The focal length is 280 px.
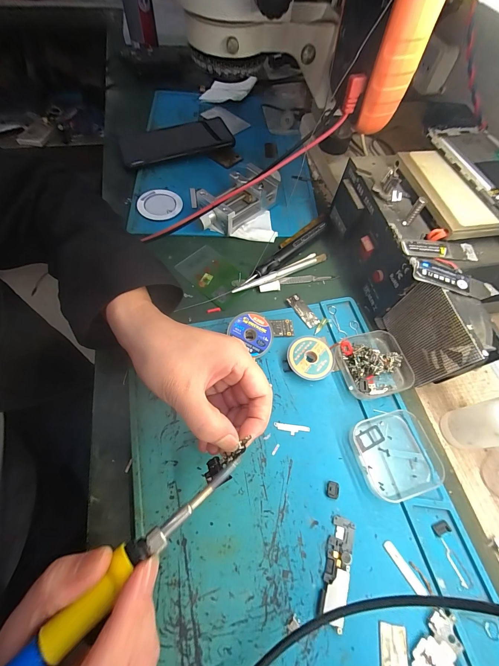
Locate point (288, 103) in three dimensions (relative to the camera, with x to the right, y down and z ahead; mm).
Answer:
(70, -406, 494)

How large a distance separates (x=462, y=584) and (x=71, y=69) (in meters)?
1.444

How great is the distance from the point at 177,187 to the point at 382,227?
275 mm

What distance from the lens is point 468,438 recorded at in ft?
0.786

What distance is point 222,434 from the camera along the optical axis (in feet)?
0.630

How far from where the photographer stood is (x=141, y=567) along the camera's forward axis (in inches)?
5.65

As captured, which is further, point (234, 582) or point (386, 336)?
point (386, 336)

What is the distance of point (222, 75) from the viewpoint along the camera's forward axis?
1.019 feet

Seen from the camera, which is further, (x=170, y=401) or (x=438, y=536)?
(x=438, y=536)

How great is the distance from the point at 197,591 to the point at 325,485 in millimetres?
119

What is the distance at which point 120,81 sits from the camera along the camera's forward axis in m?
0.512

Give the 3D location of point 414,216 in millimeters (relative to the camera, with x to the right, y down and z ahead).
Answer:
(150, -106, 254)

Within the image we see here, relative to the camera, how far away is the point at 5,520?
0.304 metres

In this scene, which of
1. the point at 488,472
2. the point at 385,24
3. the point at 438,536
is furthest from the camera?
the point at 488,472

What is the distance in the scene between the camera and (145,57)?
511mm

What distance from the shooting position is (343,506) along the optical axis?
0.225 m

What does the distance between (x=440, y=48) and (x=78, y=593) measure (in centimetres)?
78.9

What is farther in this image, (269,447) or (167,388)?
(269,447)

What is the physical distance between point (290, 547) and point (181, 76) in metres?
0.710

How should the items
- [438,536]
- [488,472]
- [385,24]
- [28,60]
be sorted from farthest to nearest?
[28,60]
[488,472]
[438,536]
[385,24]

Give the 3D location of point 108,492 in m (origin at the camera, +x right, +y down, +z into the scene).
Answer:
(-0.111, 0.125, 0.219)

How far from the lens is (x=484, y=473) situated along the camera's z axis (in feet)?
0.815

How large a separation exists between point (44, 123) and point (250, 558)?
1.115 metres
